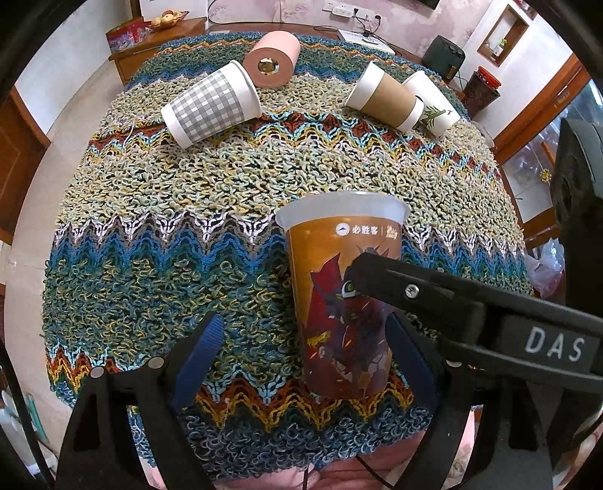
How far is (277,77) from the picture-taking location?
0.751 ft

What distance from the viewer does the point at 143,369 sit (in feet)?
0.21

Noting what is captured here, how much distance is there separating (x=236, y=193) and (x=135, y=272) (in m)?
0.11

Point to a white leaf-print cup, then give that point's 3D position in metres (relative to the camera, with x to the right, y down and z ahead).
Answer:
[433,105], at (0.170, -0.191, 0.223)

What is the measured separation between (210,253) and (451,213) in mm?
257

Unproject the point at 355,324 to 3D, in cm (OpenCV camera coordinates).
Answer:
(2.7, 3.7, 11.2)

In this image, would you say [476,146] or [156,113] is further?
[476,146]

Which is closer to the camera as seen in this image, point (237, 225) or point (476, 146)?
point (237, 225)

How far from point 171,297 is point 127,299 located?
4.5 centimetres

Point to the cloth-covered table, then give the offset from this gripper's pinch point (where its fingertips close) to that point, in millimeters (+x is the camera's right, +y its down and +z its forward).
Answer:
(188,210), offset (-99, -70, 51)

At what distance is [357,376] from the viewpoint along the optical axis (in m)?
0.11

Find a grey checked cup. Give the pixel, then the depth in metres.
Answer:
(211, 105), 0.161 metres

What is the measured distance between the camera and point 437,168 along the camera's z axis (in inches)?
9.75

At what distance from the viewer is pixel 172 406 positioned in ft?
0.17

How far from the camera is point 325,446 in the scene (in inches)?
5.42

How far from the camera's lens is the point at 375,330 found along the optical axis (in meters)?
0.11

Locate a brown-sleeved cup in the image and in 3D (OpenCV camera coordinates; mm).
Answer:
[388,98], at (95, -171, 205)

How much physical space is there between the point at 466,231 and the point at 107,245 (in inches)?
15.05

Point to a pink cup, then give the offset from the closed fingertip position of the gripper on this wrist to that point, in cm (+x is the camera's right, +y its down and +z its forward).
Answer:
(271, 58), offset (-3.7, -26.7, 7.4)

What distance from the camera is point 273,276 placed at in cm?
17.6

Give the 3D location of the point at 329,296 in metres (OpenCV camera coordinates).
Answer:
(0.014, 0.022, 0.115)

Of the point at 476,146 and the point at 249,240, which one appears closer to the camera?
the point at 249,240
